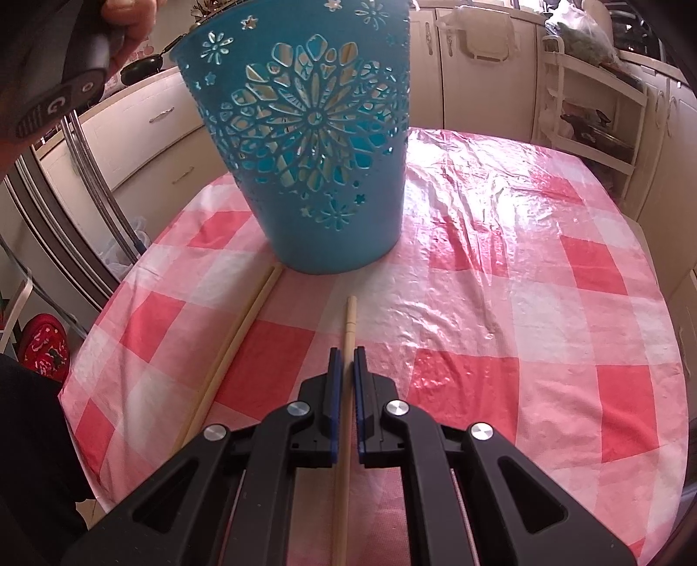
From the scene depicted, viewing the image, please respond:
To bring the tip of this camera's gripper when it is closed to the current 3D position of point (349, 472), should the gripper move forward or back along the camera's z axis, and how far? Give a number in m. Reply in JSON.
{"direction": "back", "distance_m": 0.034}

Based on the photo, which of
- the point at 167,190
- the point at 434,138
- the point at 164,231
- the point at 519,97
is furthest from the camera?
the point at 167,190

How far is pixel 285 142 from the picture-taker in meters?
0.101

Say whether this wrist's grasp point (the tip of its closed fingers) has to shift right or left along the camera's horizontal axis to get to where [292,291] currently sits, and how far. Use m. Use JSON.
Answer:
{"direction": "left", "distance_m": 0.036}

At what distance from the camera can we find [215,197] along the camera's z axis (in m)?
0.279

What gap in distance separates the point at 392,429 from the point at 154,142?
1.291m

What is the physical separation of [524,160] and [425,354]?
284 mm

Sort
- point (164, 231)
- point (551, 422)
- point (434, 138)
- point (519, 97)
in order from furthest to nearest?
point (519, 97), point (434, 138), point (164, 231), point (551, 422)

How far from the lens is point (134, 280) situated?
0.207 meters

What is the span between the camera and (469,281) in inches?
5.93

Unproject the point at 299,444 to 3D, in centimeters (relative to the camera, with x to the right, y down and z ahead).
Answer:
(-1.4, 4.5, 6.8)

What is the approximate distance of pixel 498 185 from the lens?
21.3 cm

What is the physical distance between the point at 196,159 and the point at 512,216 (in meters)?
1.387

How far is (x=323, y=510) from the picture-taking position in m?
0.085

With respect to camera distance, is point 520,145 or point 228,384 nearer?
point 228,384

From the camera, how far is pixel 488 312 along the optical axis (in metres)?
0.134

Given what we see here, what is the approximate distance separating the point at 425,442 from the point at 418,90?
1.117 meters

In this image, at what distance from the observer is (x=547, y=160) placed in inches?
9.56

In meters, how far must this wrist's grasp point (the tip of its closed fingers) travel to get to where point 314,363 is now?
0.019

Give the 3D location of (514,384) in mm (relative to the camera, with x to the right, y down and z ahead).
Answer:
(80, 45, 106)

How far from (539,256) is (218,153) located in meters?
1.511

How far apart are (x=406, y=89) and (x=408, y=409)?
142 millimetres

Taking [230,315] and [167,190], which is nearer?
[230,315]

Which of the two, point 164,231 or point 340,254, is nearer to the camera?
point 340,254

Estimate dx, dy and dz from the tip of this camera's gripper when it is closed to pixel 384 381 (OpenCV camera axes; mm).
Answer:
(13, -2, -32)

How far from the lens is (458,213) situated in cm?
19.3

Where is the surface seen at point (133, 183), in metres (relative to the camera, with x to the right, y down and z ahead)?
(-0.891, -0.448, 0.774)
